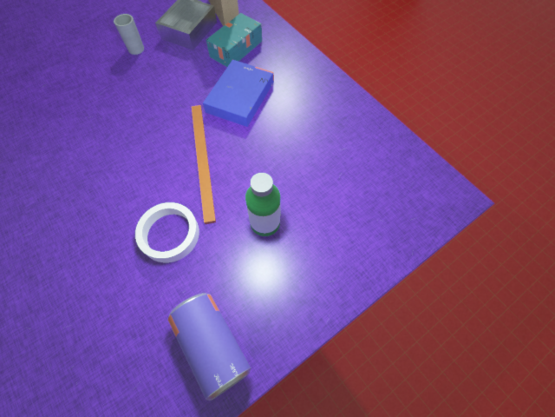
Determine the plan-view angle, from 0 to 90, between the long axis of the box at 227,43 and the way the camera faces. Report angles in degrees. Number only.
38
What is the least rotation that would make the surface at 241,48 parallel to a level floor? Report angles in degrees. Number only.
90
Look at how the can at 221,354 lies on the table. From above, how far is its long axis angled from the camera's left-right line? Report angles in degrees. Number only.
57
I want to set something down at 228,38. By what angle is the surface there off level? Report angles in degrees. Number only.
0
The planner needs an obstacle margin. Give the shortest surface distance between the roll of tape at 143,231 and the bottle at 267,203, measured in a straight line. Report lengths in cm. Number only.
8.7
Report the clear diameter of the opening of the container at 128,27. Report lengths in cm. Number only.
3.4
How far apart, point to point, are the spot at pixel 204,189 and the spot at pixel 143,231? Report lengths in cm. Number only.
12.2
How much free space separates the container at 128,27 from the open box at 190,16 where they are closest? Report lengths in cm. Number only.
4.3
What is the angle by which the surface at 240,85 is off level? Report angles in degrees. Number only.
0
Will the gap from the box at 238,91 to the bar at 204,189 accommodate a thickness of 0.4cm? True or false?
true
